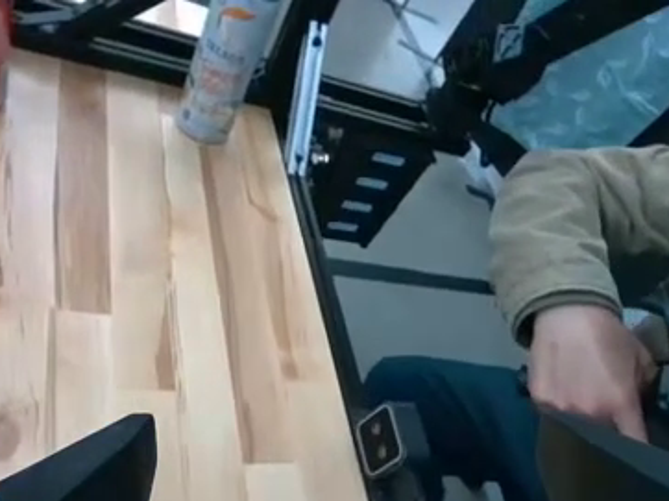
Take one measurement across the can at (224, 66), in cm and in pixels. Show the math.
Real span ≈ 5.3 cm
Edge pixels: (195, 56), (251, 75)
Apparent span = sqrt((251 - 195)^2 + (75 - 56)^2) = 59 px
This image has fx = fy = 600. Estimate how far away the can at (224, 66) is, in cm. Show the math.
Distance from the camera = focal length * real span / apparent span = 600 * 5.3 / 59 = 53.9 cm
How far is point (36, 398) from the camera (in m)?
0.39
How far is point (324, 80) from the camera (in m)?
0.72
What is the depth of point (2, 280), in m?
0.43
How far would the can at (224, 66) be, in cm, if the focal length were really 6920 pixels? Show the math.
Distance from the camera = focal length * real span / apparent span = 6920 * 5.3 / 59 = 621.6 cm
